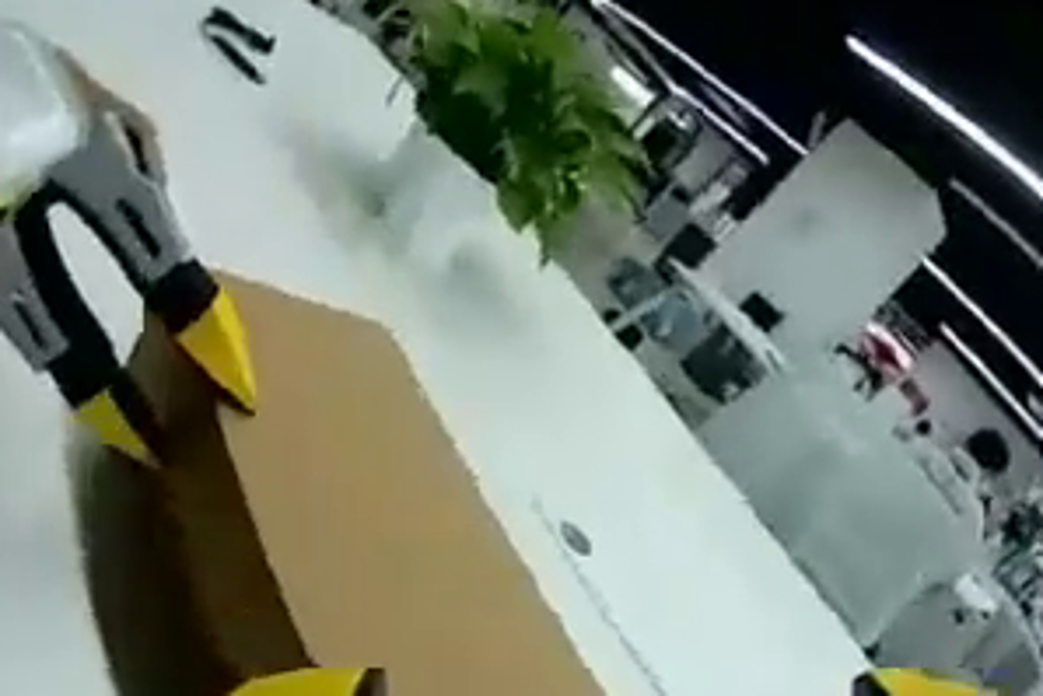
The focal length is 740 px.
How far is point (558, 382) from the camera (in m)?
0.946
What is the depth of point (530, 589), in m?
0.370
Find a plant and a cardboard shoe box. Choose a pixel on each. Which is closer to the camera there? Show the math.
Plant: at (516, 103), depth ≈ 80.5 cm
Cardboard shoe box: at (330, 526), depth ≈ 28.5 cm
Compare the depths: 28.5 < 80.5
Answer: cardboard shoe box
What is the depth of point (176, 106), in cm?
64.6
